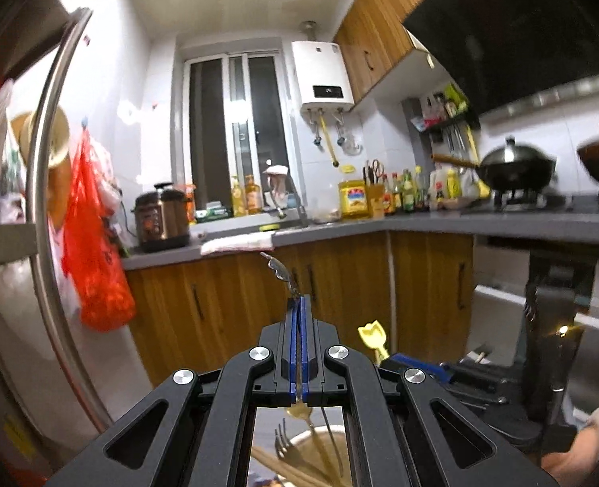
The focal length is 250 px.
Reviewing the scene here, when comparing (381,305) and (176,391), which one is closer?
(176,391)

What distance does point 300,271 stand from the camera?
965mm

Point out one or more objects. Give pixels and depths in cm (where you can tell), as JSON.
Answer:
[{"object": "fork", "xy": [286, 443], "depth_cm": 15.6}, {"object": "pressure cooker", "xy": [162, 217], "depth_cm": 93.1}, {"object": "lidded wok", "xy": [514, 169]}, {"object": "grey countertop", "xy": [339, 228], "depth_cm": 96.0}, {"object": "pale holder", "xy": [319, 435], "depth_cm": 16.8}, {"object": "red plastic bag", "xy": [97, 256], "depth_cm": 56.3}]

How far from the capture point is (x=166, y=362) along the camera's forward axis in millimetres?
880

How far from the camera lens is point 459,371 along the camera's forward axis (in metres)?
0.153

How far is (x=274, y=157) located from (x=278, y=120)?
0.293 metres

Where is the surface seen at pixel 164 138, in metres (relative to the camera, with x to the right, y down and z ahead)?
(-0.796, -0.621, 1.194)

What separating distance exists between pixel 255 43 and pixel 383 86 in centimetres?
109.5

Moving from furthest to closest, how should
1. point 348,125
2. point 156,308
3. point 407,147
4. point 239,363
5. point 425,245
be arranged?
point 348,125, point 407,147, point 156,308, point 425,245, point 239,363

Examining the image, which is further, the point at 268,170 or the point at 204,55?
the point at 204,55

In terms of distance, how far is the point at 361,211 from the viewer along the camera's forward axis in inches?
54.15

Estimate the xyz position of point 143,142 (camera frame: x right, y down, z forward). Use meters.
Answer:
(-0.931, -0.607, 1.162)

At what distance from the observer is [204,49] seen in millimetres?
1337

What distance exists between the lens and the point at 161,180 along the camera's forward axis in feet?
3.966

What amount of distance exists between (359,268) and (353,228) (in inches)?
6.91

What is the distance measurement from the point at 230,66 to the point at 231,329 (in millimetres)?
1833

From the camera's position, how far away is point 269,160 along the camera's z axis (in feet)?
5.288

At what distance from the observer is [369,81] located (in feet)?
3.750
